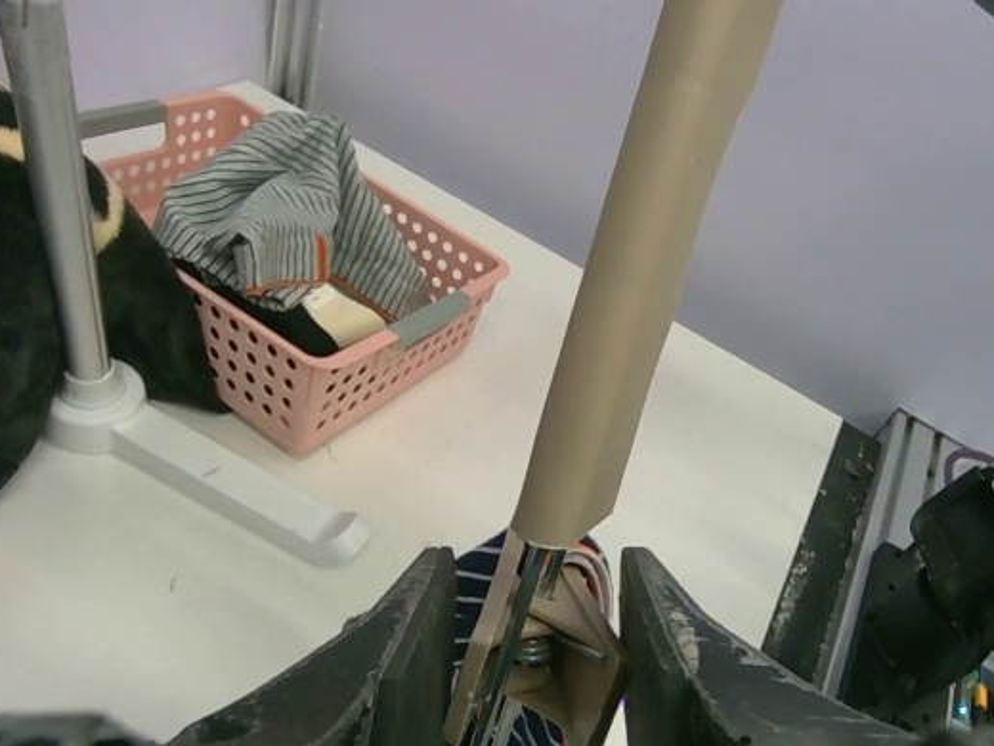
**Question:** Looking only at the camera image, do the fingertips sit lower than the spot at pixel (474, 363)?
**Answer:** yes

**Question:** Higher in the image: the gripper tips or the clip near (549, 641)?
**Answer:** the gripper tips

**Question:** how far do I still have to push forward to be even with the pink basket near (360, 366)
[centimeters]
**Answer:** 28.7

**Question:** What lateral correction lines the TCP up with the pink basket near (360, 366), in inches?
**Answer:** 4.4 left

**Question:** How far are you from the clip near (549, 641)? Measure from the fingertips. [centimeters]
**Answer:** 1.4

